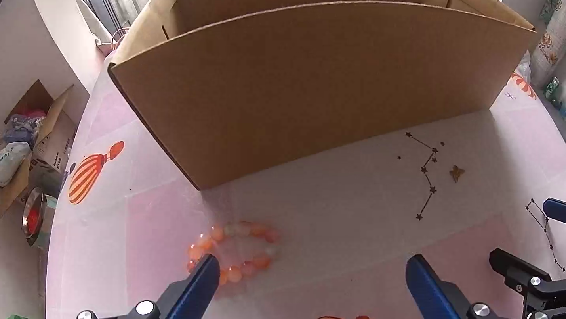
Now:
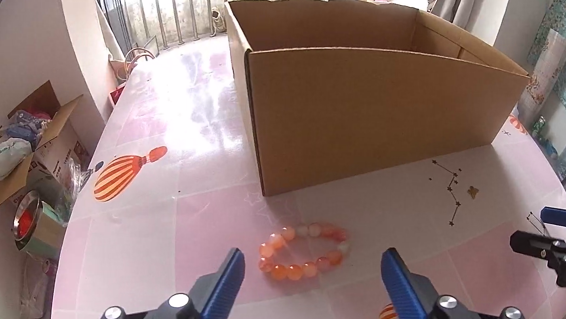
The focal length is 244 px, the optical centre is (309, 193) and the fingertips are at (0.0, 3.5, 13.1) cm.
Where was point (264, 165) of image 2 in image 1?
[182, 162]
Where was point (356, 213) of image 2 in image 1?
[294, 206]
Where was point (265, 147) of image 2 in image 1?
[176, 145]
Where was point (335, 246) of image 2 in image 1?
[264, 248]
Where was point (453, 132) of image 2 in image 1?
[431, 97]
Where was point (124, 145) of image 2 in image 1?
[92, 143]
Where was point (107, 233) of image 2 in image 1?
[78, 235]
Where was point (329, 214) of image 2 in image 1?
[263, 209]
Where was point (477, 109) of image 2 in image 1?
[466, 68]
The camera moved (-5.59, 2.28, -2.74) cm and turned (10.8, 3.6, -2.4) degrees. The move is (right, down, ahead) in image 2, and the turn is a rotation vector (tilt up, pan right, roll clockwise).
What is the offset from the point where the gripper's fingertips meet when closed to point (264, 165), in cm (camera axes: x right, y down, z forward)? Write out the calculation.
In image 1: (182, 162)
Lens distortion: too large to triangulate
Depth by eye ≈ 15.6 cm
Right of the camera = (x - centre x) · depth / focal length = (264 - 309) · 15.6 / 244 = -2.9 cm
Down from the camera = (y - centre y) · depth / focal length = (165 - 193) · 15.6 / 244 = -1.8 cm
Offset = (right, down, depth) - fingertips = (-2.9, -1.8, 15.6) - (0.0, 3.5, 13.1) = (-2.9, -5.3, 2.5) cm
If I closed now, would that point be between the fingertips? no
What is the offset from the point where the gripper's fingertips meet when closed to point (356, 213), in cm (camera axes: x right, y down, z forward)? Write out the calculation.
In image 1: (294, 206)
Lens distortion: small
Without the rotation = (294, 206) rotated by (-10.8, -3.6, 2.4) degrees = (276, 252)
Shift in x = 276 - 356 = -80 px
Pixels from centre = 276 - 309 = -33 px
Depth = (focal length · move right - pixels from centre · move ahead) / shift = (244 · (-5.59) - (-33) · (-2.74)) / (-80) = (-1363.96 - 90.42) / (-80) = -1454.38 / (-80) = 18.2 cm
Right of the camera = (x - centre x) · depth / focal length = (356 - 309) · 18.2 / 244 = 3.5 cm
Down from the camera = (y - centre y) · depth / focal length = (213 - 193) · 18.2 / 244 = 1.5 cm
Offset = (right, down, depth) - fingertips = (3.5, 1.5, 18.2) - (0.0, 3.5, 13.1) = (3.5, -2.0, 5.1) cm
If I closed now, would that point be between the fingertips? no
